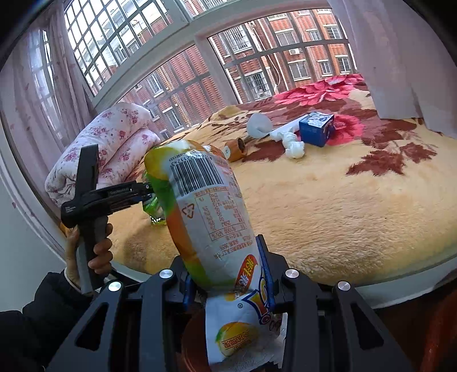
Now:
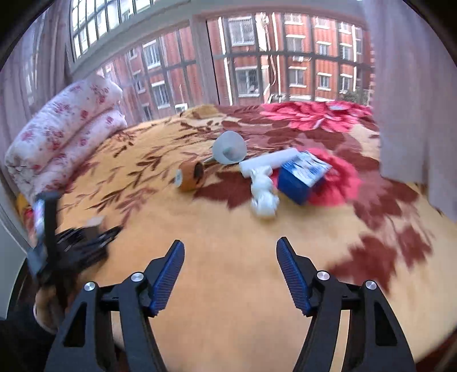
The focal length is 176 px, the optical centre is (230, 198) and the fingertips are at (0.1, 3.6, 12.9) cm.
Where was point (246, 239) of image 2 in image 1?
[288, 171]
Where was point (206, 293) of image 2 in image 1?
[268, 201]
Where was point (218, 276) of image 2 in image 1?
[274, 191]
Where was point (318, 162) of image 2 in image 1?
[325, 115]
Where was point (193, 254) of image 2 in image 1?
[253, 187]
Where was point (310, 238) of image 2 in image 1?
[333, 161]
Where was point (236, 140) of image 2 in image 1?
[263, 120]
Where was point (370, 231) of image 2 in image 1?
[377, 149]
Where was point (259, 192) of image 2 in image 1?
[289, 142]
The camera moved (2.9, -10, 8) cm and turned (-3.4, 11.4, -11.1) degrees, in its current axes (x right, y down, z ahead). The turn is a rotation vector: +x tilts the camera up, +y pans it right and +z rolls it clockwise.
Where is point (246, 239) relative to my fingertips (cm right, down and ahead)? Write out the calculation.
In image 1: (288, 171)
Lens distortion: small
Without the rotation = (288, 171) rotated by (3.4, -11.4, 11.1) degrees = (257, 170)
Shift in y = 170 − 239 = -69 px
Pixels from centre = 170 − 198 = -28 px
Depth = (focal length × move down − pixels from centre × move ahead) / shift = (176 × (-10) − (-28) × 8) / (-69) = (-1760 − (-224)) / (-69) = -1536 / (-69) = 22.3 cm
Right of the camera = (x − centre x) × depth / focal length = (246 − 230) × 22.3 / 176 = 2.0 cm
Down from the camera = (y − centre y) × depth / focal length = (239 − 198) × 22.3 / 176 = 5.2 cm
Offset = (right, down, depth) − fingertips = (2.0, 5.2, 22.3) − (0.1, 3.6, 12.9) = (1.9, 1.6, 9.4) cm
Would closing now pinch that exact spot? no
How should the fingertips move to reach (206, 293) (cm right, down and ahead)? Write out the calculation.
In image 1: (268, 201)
Lens distortion: too large to triangulate
Estimated depth ≈ 15.8 cm
Right of the camera ≈ -2.4 cm
Down from the camera ≈ 9.6 cm
Offset = (right, down, depth) − fingertips = (-2.4, 9.6, 15.8) − (0.1, 3.6, 12.9) = (-2.5, 6.0, 2.9) cm
Would closing now pinch that exact spot? no
